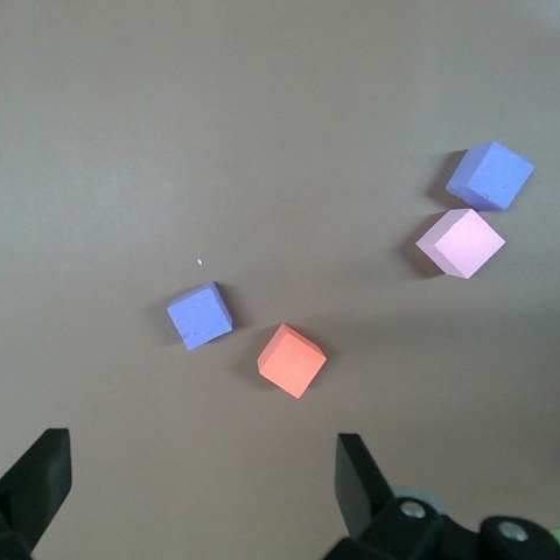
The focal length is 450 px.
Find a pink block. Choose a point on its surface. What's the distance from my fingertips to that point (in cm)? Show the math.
Where the fingertips would meet: at (203, 455), depth ≈ 16.4 cm
Pink block: at (460, 242), depth ≈ 53.8 cm
Ahead = object depth − fingertip depth = 53.8 − 16.4 = 37.4 cm
Right of the fingertips ≈ 28.3 cm
Down from the fingertips ≈ -11.4 cm
Straight-line distance = √(ahead² + right² + down²) = √(37.4² + 28.3² + (-11.4)²) = 48.3 cm
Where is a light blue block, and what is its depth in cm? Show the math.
Pixel: (491, 174)
Edges: (462, 160), (517, 194)
Size in the image = √((517 − 462)² + (194 − 160)²) = 65 px
True size ≈ 7.6 cm
Distance = focal length × true size / size in the image = 450 × 7.6 / 65 = 52.6 cm
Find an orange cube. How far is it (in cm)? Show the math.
Pixel: (289, 361)
Edges: (267, 345), (313, 377)
Size in the image = √((313 − 267)² + (377 − 345)²) = 56 px
True size ≈ 7.1 cm
Distance = focal length × true size / size in the image = 450 × 7.1 / 56 = 57.1 cm
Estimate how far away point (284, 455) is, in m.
0.637
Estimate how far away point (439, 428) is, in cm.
62.9
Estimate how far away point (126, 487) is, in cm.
64.7
